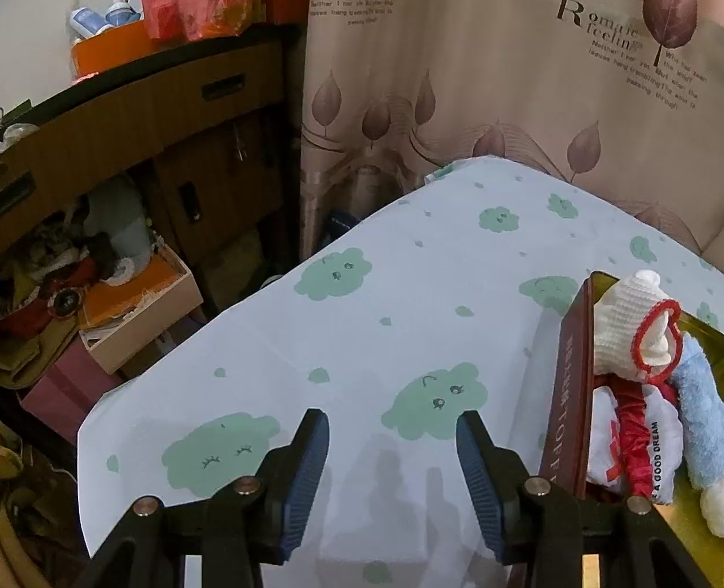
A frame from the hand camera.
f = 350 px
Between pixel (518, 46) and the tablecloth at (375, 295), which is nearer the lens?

The tablecloth at (375, 295).

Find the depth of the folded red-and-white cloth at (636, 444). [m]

0.14m.

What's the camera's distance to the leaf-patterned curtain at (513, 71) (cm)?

42cm.

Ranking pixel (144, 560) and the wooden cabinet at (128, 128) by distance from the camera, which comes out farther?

The wooden cabinet at (128, 128).

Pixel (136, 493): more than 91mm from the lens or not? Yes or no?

Yes.

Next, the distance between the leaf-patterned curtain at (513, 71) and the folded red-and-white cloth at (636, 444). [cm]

51cm.

